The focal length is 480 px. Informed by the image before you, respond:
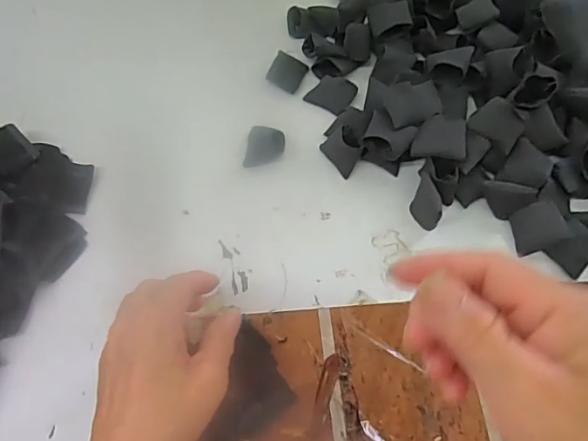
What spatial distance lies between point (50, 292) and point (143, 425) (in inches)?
8.06

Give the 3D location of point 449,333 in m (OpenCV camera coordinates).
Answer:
(0.060, 0.044, 0.193)

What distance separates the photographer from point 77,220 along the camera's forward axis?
42.3cm

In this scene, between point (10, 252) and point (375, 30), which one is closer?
point (10, 252)

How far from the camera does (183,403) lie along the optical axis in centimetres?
24.7

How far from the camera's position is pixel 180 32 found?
1.938 feet

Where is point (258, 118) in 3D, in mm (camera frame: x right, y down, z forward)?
(-37, -103, 486)

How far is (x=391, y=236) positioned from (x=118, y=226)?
0.799ft

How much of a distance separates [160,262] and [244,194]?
97 millimetres

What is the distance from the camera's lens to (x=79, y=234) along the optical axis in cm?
41.8

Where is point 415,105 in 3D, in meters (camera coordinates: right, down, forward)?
(0.108, -0.103, 0.437)

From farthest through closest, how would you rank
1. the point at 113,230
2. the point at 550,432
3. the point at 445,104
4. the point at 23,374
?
the point at 445,104 → the point at 113,230 → the point at 23,374 → the point at 550,432

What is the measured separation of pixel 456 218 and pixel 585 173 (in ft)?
0.361

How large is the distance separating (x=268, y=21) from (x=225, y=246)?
306 millimetres

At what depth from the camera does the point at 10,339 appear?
14.67 inches

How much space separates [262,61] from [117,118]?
169 mm

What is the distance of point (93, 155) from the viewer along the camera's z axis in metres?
0.465

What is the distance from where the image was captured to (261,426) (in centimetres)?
34.5

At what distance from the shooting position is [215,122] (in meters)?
0.487

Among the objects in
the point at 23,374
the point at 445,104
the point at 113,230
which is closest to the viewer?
the point at 23,374

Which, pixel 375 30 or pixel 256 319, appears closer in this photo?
pixel 256 319

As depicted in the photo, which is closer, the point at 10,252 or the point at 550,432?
the point at 550,432

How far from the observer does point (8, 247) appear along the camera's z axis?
38.4 cm
